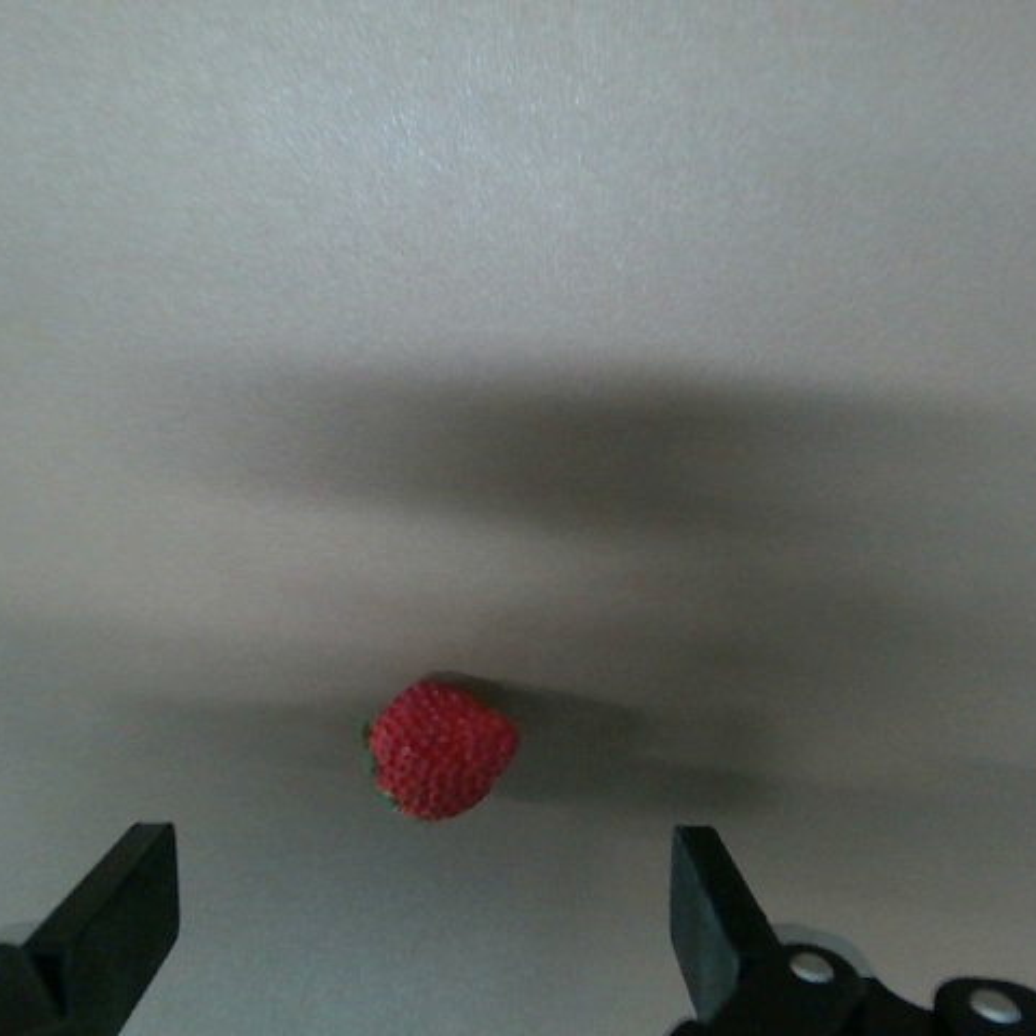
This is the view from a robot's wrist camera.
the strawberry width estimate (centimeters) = 3.0
